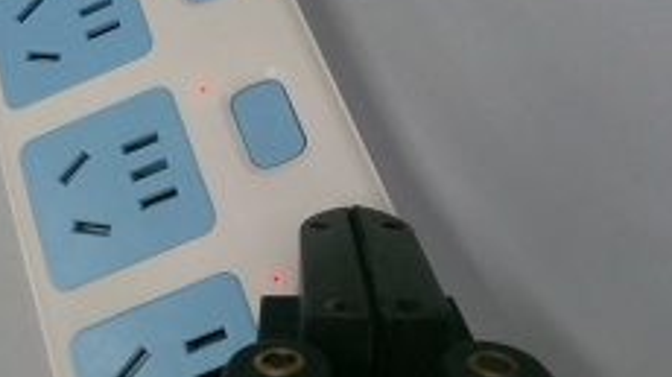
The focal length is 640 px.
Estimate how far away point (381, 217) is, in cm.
9.4
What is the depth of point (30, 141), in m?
0.131
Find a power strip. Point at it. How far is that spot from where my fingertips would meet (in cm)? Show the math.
Where the fingertips would meet: pixel (335, 250), depth ≈ 11.2 cm
Power strip: pixel (176, 135), depth ≈ 12.6 cm
Forward = object depth − fingertip depth = 12.6 − 11.2 = 1.4 cm
Right of the fingertips ≈ -3.0 cm
Down from the fingertips ≈ -2.2 cm
Distance = √(forward² + right² + down²) = √(1.4² + (-3.0)² + (-2.2)²) = 4.0 cm
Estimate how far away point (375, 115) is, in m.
0.152
